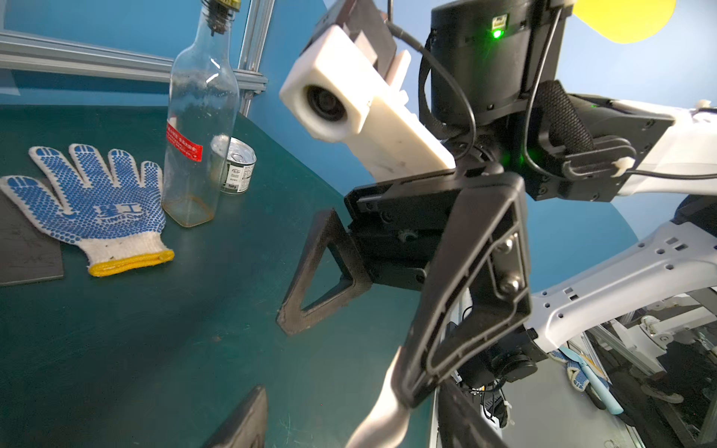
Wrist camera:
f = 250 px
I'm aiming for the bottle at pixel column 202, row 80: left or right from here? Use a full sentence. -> Aligning the TCP with the bottle at pixel column 202, row 80 requires a shift to the left.
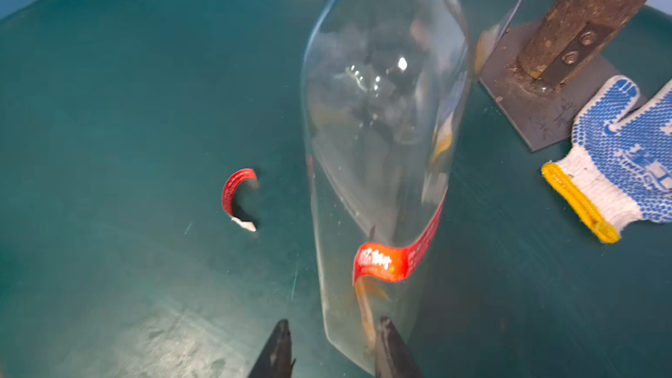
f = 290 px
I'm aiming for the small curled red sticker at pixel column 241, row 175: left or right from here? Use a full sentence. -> Aligning the TCP with the small curled red sticker at pixel column 241, row 175 requires a shift to the left.
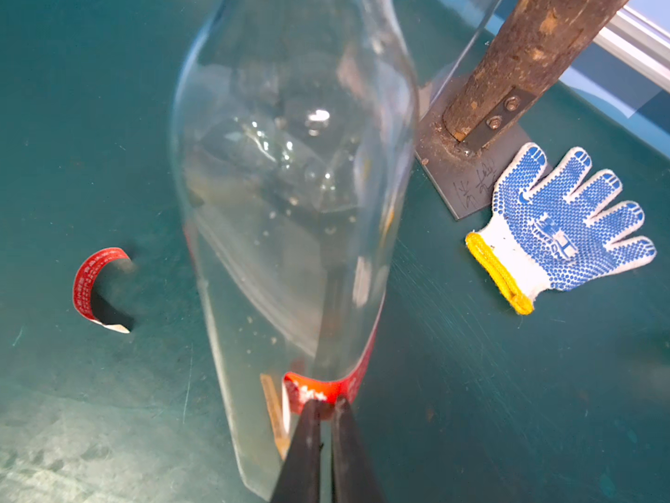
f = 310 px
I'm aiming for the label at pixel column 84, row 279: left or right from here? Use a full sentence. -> Aligning the TCP with the label at pixel column 84, row 279 requires a shift to the left.
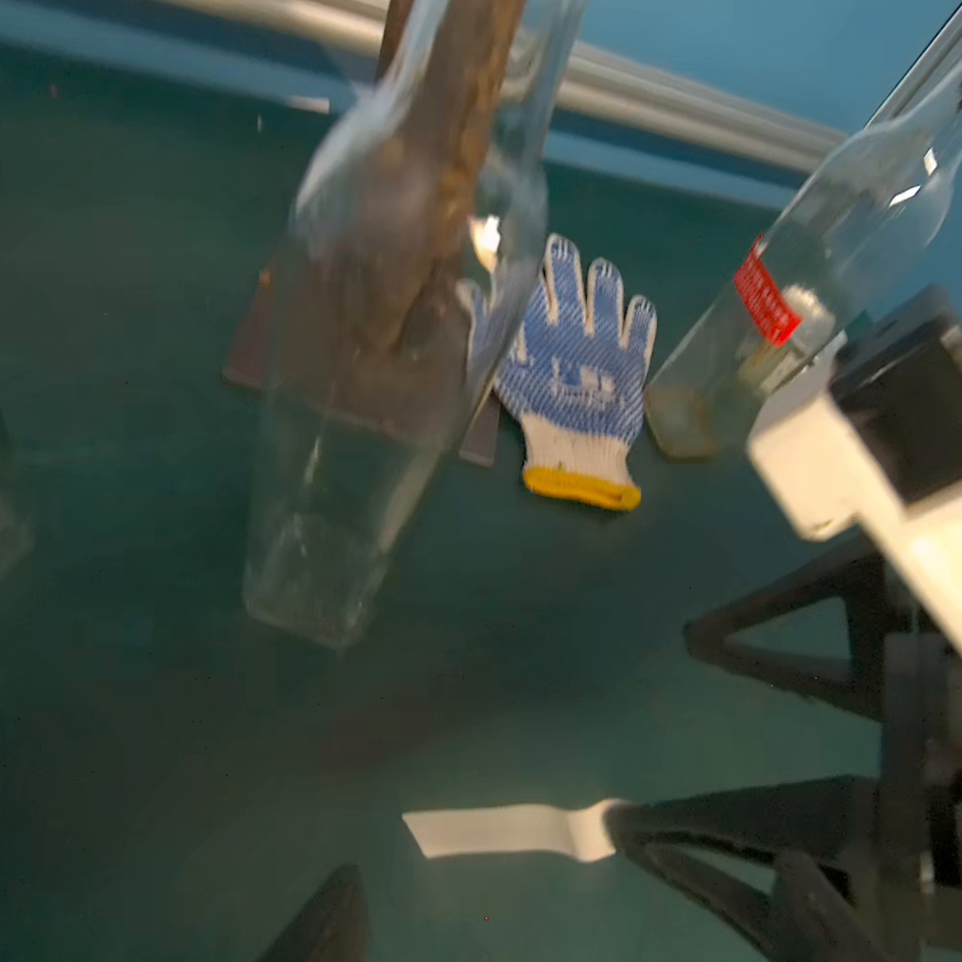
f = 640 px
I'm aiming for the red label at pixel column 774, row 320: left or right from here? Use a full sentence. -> Aligning the TCP with the red label at pixel column 774, row 320 requires a shift to the right.
